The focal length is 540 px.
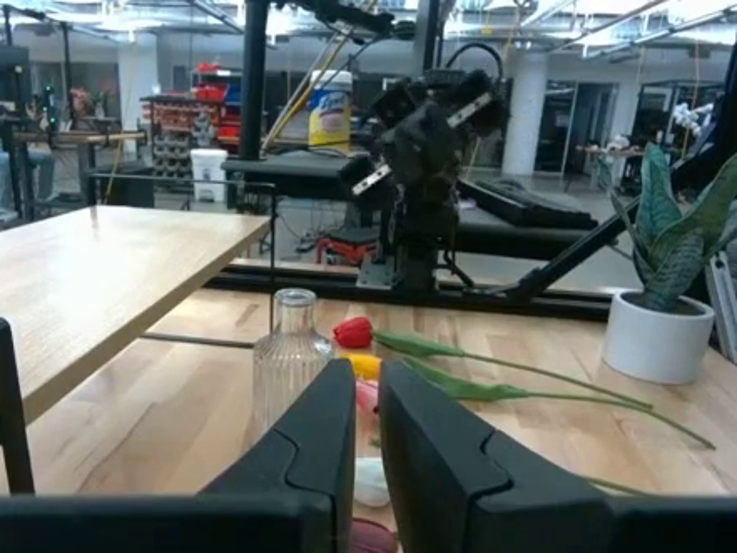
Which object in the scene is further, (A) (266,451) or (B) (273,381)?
(B) (273,381)

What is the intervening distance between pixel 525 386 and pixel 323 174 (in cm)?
79.3

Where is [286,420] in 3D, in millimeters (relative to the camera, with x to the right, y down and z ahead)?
(-12, 21, 76)

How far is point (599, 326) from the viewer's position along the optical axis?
0.81 meters

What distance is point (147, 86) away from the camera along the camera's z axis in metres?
4.00

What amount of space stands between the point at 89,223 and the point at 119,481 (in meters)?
0.27

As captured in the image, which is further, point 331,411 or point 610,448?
point 610,448

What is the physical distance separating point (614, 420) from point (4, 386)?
53.2cm

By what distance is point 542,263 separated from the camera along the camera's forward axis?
3.641 ft

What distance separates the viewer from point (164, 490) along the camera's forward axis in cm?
39.1

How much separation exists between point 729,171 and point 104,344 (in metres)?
0.59

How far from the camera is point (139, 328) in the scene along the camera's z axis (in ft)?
0.97

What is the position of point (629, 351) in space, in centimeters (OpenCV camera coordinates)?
(30.0, 8.8, 65.4)

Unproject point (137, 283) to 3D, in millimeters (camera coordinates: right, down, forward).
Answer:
(-158, 5, 357)

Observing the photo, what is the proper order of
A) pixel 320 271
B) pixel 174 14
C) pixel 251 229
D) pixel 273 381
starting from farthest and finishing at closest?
pixel 174 14, pixel 320 271, pixel 251 229, pixel 273 381

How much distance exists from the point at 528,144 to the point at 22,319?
4289 mm

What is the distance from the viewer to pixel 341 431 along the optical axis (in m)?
0.07

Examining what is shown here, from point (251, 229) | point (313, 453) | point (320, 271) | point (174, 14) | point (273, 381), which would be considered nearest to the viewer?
point (313, 453)

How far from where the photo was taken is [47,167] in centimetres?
350.0

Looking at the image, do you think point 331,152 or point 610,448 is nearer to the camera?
point 610,448

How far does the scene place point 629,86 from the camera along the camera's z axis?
4073 millimetres

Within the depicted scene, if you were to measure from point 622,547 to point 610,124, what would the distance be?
15.090ft

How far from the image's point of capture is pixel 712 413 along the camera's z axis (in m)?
0.58
